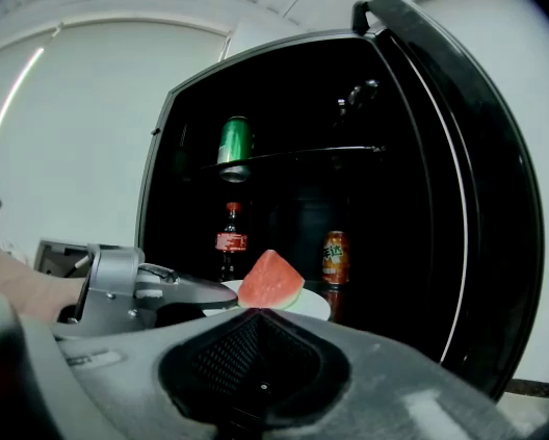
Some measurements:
Along the viewing direction, how far away is the green can at pixel (x=233, y=141) (centimeters)? 24.6 cm
Along the viewing direction, how far away is the cola bottle at pixel (x=229, y=243) (centimeters)? 25.8 cm
Along the viewing direction, how far away is the orange bottle at pixel (x=334, y=258) (centimeters)? 30.6 cm
Along the viewing direction, how far away is the shelf at pixel (x=290, y=155) (centimeters)? 18.9 cm
Along the viewing direction, how far away is the spot at pixel (x=260, y=322) (centimeters)? 9.4 cm
Along the viewing direction, how far away is the spot at pixel (x=182, y=133) (centimeters)? 22.8 cm
What's the depth to the spot at pixel (x=282, y=282) (centimeters)? 15.1 cm
